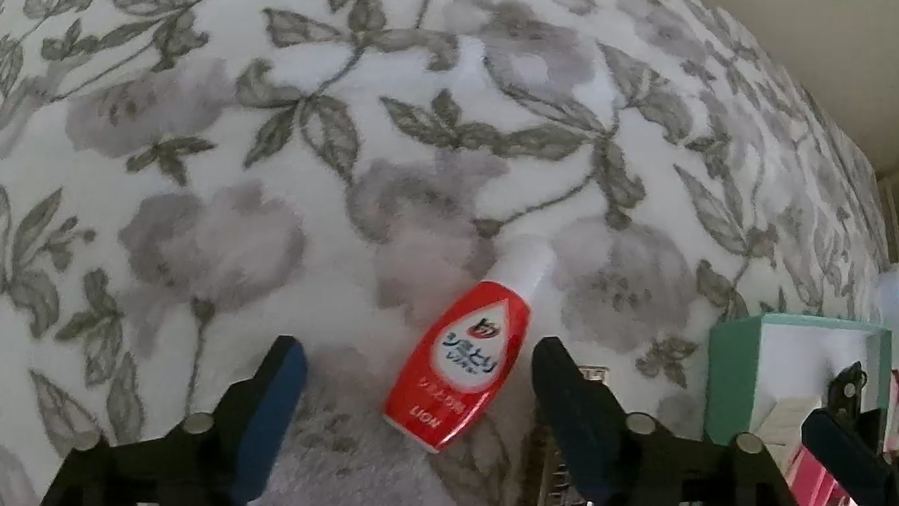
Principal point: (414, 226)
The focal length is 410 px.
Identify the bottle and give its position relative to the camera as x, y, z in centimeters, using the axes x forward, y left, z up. (10.9, -1.1, -3.7)
